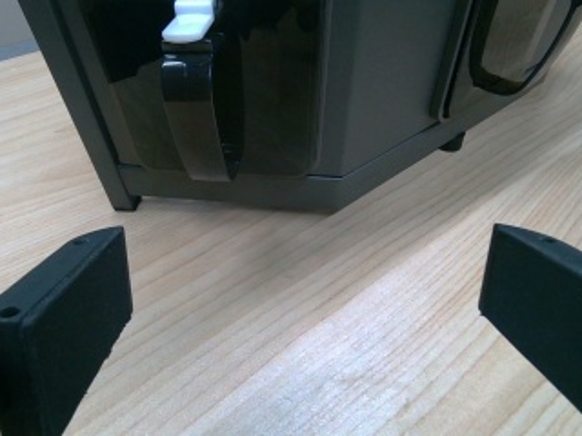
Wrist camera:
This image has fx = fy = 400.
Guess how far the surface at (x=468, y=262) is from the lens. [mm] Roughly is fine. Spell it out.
one hundred fifty-nine millimetres

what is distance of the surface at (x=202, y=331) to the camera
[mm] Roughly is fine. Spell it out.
one hundred thirty-six millimetres

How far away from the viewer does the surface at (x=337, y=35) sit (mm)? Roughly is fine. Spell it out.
one hundred eighteen millimetres

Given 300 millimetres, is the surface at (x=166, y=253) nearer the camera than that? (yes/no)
yes

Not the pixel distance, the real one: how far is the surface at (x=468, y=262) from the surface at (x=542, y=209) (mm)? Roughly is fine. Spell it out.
fifty-two millimetres

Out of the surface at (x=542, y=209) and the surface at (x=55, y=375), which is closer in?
the surface at (x=55, y=375)

